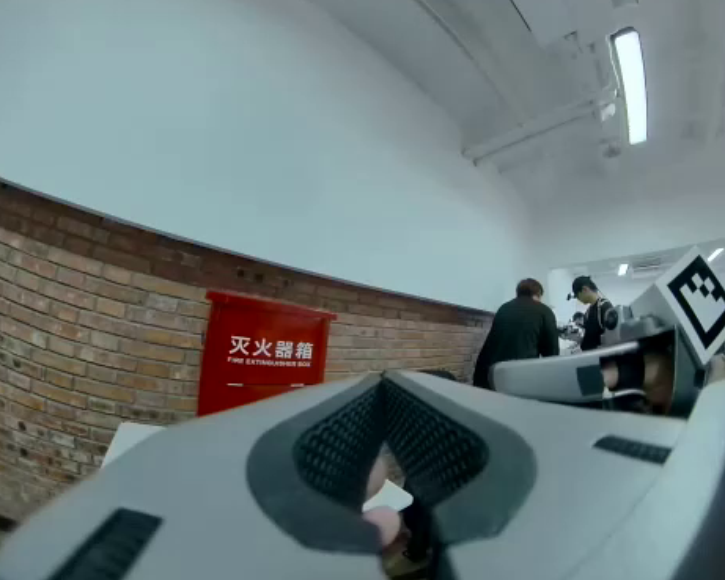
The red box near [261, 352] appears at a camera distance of 0.584 metres.
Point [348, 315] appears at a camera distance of 1.189 metres.
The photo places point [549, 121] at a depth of 1.157 metres.
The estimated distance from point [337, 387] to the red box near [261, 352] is 0.547 metres.
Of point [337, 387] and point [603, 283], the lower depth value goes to point [337, 387].
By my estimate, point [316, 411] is 0.086 metres from the camera.
